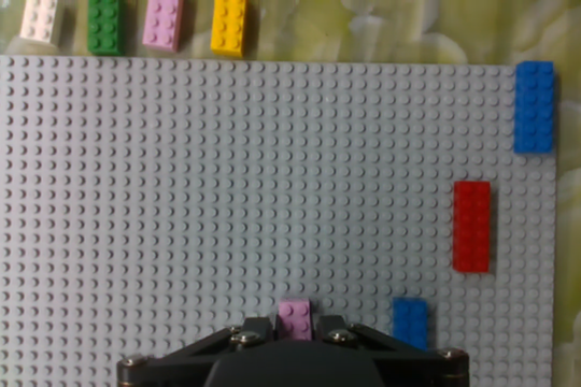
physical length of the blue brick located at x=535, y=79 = 47 mm
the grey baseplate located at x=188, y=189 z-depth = 260 mm
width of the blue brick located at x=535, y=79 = 18 mm
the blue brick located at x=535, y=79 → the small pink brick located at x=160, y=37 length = 195 mm
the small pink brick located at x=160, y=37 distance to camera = 253 mm
